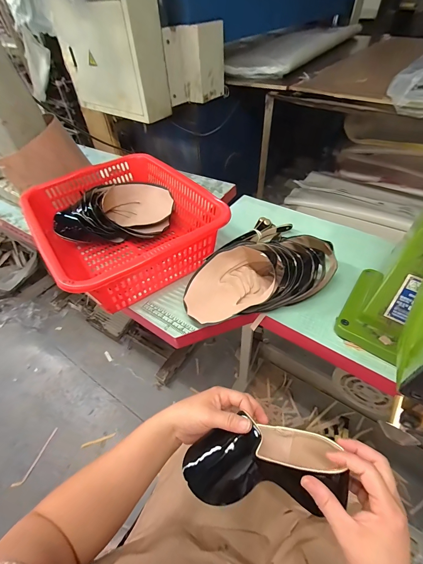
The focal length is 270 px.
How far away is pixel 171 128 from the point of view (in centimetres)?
127.9

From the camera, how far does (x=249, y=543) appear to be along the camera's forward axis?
467 millimetres

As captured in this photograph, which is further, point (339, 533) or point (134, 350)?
point (134, 350)

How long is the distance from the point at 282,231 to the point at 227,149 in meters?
0.952

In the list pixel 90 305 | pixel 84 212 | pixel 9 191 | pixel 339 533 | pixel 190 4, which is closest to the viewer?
pixel 339 533

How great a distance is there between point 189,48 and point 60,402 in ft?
4.869

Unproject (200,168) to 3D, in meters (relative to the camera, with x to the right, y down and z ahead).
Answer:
(-0.057, -0.604, 1.431)

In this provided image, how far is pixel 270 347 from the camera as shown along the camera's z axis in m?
1.022

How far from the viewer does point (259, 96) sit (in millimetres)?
1288

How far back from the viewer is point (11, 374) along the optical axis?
1199 mm

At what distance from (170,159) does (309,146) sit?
111.4 centimetres

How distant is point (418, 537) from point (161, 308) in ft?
3.294

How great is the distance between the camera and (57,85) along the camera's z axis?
1.932m

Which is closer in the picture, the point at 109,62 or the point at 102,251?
the point at 102,251

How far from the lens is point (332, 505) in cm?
27.3

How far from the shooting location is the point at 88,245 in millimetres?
662

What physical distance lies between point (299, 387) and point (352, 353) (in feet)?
2.388

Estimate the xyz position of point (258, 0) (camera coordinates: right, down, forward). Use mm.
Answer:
(227, -1351, 1290)

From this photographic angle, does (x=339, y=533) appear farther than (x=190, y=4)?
No

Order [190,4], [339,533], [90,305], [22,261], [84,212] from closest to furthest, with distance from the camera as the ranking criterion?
[339,533], [84,212], [190,4], [22,261], [90,305]

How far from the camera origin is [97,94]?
3.937ft

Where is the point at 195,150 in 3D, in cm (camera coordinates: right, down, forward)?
(-8.1, -65.2, 133.2)

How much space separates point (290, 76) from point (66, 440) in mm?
1729
